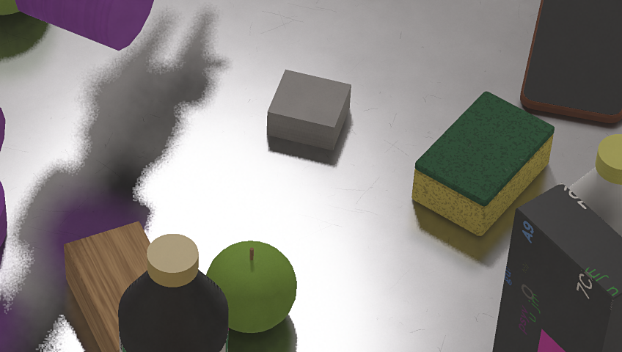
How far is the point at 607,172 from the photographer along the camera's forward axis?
1.316 m

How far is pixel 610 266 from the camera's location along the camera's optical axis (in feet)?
4.153

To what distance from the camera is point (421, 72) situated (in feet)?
5.314

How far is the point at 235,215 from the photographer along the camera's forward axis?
4.977ft

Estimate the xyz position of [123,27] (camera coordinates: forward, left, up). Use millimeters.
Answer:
(1462, 125, 99)

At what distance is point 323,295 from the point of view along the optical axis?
4.830ft

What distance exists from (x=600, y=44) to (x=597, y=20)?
26mm

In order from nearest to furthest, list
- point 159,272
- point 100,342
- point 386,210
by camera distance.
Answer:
point 159,272 → point 100,342 → point 386,210

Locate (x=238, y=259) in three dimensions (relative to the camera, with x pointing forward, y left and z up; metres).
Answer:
(1.418, 0.047, -0.054)

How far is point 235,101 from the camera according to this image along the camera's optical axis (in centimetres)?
159.2

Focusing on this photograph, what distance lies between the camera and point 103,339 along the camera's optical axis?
141.3 centimetres

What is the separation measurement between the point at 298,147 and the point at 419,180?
3.99 inches

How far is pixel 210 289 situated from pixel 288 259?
0.677 ft

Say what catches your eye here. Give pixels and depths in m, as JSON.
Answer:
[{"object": "sponge", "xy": [482, 163], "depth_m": 1.508}]

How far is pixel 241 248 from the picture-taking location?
4.674ft

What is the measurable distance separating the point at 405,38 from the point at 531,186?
6.71 inches

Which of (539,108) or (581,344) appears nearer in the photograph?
(581,344)

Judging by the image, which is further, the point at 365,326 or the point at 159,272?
the point at 365,326
